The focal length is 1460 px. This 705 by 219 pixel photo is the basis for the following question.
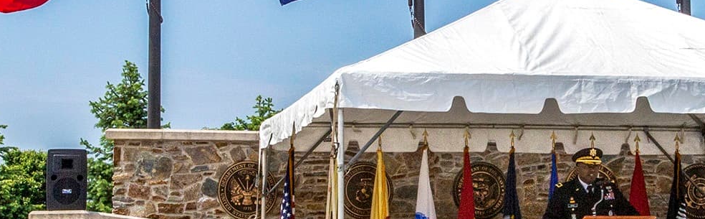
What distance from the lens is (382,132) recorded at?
35.4 feet

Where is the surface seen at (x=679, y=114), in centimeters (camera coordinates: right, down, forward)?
(278, 4, 1227)

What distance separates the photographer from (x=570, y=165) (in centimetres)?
1296

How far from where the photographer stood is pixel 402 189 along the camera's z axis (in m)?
12.9

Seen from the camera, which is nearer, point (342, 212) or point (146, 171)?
point (342, 212)

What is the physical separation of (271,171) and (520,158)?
7.22 ft

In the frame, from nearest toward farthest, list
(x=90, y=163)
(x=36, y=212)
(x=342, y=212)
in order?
(x=342, y=212) < (x=36, y=212) < (x=90, y=163)

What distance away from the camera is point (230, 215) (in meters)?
12.8

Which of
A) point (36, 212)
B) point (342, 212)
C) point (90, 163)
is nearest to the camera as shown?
point (342, 212)

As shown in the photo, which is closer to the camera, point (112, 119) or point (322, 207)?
point (322, 207)

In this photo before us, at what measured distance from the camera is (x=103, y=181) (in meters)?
24.0

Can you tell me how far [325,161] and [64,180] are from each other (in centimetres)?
237

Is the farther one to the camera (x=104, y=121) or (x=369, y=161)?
(x=104, y=121)

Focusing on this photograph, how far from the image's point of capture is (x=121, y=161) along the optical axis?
12.9 meters

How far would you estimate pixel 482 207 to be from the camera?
1291 cm

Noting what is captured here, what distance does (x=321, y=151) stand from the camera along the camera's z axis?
12804mm

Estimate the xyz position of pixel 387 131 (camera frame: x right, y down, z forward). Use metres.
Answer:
(0.29, 0.18, 12.07)

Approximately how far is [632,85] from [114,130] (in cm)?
517

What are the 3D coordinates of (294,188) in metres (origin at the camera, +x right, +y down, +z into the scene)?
(-0.49, 0.68, 12.67)

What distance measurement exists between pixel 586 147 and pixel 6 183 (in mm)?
10206

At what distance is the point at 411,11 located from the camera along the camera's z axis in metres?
13.7

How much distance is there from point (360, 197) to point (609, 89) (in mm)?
4058

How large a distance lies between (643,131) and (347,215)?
2672 mm
